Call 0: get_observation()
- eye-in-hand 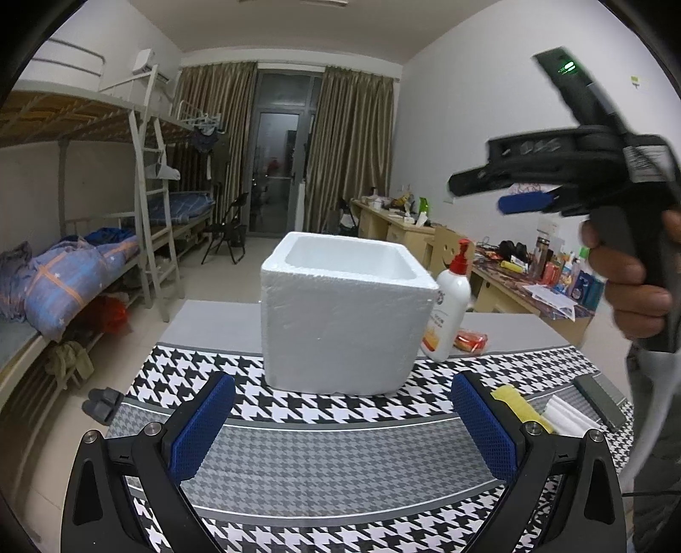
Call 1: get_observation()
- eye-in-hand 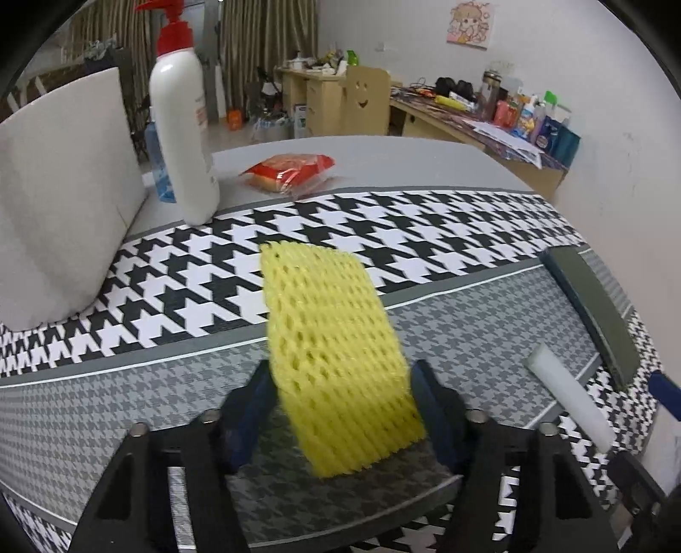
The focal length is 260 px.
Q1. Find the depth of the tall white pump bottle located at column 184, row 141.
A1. Around 132mm.

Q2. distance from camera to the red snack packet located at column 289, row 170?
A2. The camera is 207mm from the red snack packet located at column 289, row 170.

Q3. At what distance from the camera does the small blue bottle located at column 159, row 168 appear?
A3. 188mm, roughly.

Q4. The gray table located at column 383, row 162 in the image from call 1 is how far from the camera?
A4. The camera is 285mm from the gray table located at column 383, row 162 in the image from call 1.

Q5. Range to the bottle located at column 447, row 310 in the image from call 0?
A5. I'd say 367mm.

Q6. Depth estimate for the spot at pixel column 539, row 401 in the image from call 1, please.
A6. Close to 120mm.

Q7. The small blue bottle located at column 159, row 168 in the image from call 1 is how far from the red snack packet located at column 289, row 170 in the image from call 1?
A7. 137mm or so.

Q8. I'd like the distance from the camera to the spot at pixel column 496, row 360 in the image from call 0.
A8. 417mm, roughly.

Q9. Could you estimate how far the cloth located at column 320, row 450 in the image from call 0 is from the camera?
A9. 237mm from the camera.

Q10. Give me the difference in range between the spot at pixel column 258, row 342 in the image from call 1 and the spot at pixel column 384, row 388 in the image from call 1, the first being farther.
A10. It's 26mm farther away.

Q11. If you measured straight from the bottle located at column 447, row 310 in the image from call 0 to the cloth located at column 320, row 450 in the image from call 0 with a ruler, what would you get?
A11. Close to 262mm.

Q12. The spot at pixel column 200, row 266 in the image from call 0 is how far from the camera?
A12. The depth is 2503mm.

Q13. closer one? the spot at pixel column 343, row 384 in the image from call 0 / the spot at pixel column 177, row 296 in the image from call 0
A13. Closer: the spot at pixel column 343, row 384 in the image from call 0

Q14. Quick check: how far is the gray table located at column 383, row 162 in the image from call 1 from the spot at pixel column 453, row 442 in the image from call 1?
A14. Looks like 301mm.

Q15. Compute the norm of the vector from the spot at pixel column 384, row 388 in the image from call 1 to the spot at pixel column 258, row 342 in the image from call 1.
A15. They're about 70mm apart.

